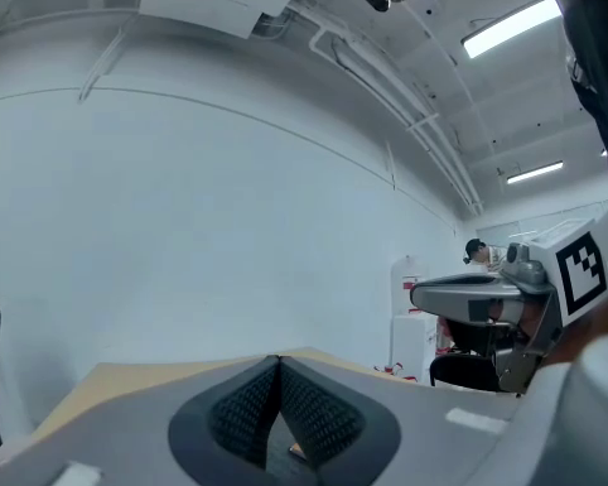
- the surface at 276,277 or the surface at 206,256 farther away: the surface at 276,277
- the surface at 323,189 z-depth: 124.4 cm
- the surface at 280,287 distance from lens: 92.0 cm
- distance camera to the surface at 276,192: 102.2 cm
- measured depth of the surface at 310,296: 101.9 cm
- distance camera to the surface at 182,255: 67.8 cm
